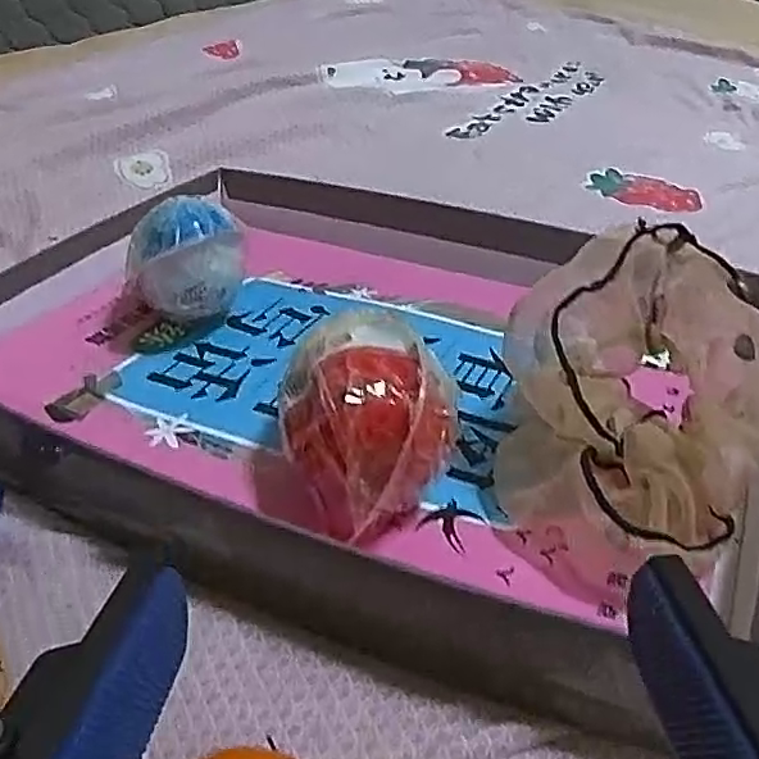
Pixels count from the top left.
The blue egg toy at [187, 253] is the target; the vertical direction the red egg toy at [373, 423] needs to travel in the image is up.
If the red egg toy at [373, 423] were picked up and set down at the blue egg toy at [187, 253], it would have traveled across the image to the left.
the shallow grey box at [292, 571] is the destination; in depth from the camera, the blue egg toy at [187, 253] goes closer
The vertical direction in the picture that takes the beige scrunchie to the shallow grey box at [292, 571] is down.
Horizontal move in the image needed to bring the beige scrunchie to the red egg toy at [373, 423]: left.
Horizontal move in the image needed to bring the beige scrunchie to the shallow grey box at [292, 571]: left.
